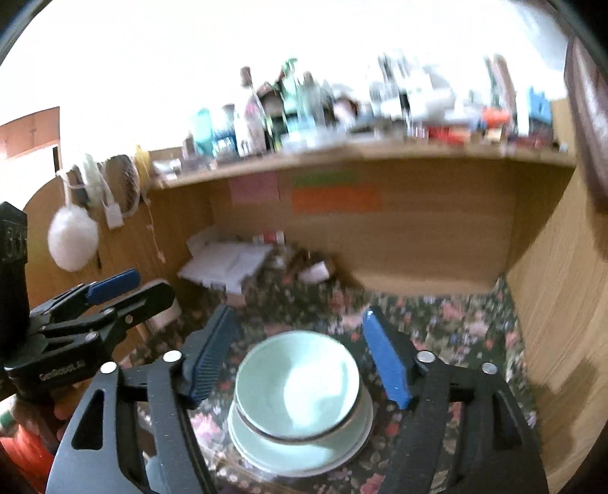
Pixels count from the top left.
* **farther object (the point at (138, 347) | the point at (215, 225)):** the point at (215, 225)
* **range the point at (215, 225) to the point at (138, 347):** 41.3 cm
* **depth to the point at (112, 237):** 36.9 cm
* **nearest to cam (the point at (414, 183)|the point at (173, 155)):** the point at (414, 183)
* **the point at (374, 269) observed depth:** 53.4 cm
